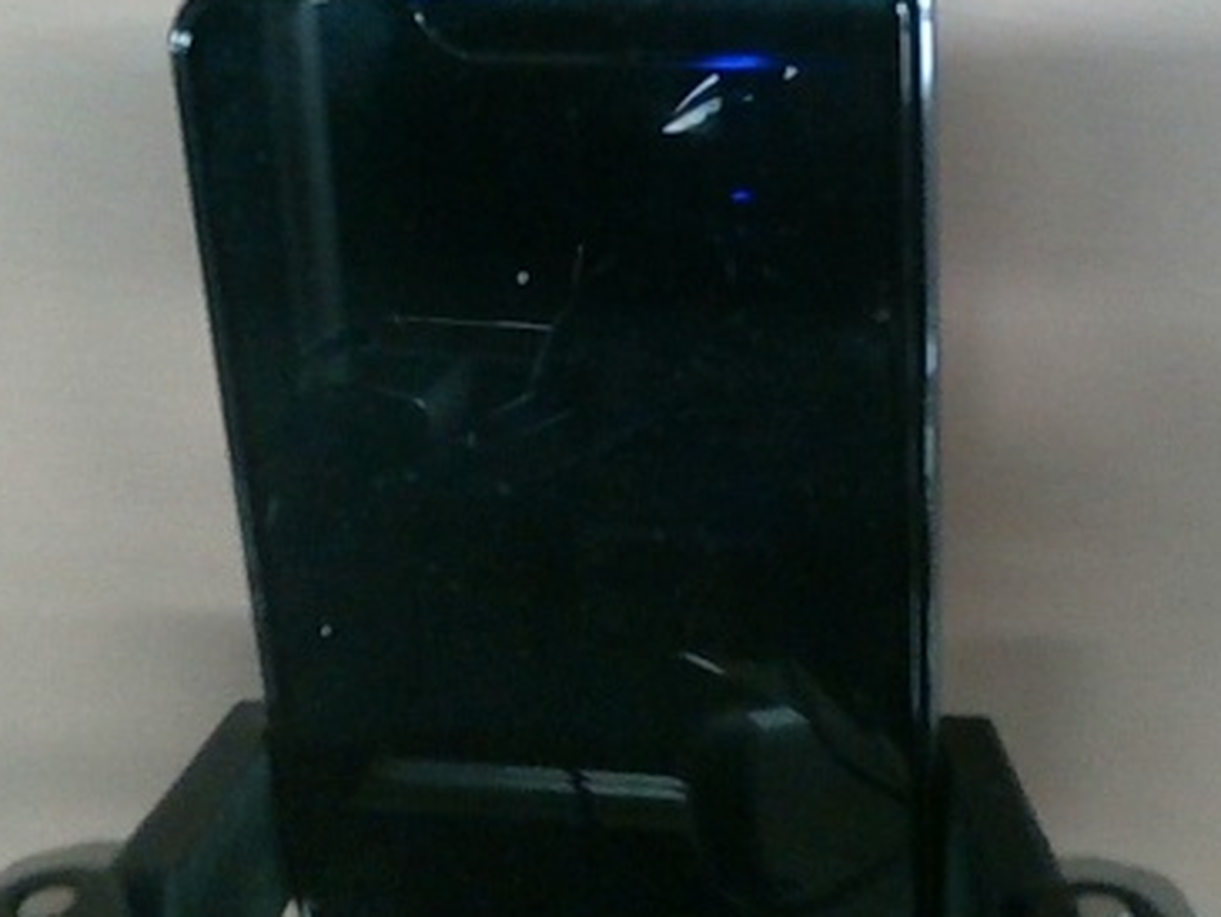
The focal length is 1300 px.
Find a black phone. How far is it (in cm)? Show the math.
Pixel: (563, 242)
Endpoints: (244, 548), (932, 508)
Size in pixels = sqrt((932 - 244)**2 + (548 - 508)**2) = 689 px
Real size ~ 7.2 cm
Distance from the camera = focal length * real size / size in pixels = 1300 * 7.2 / 689 = 13.6 cm
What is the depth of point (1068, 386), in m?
0.168
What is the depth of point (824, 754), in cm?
13.4
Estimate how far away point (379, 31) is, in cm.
12.0
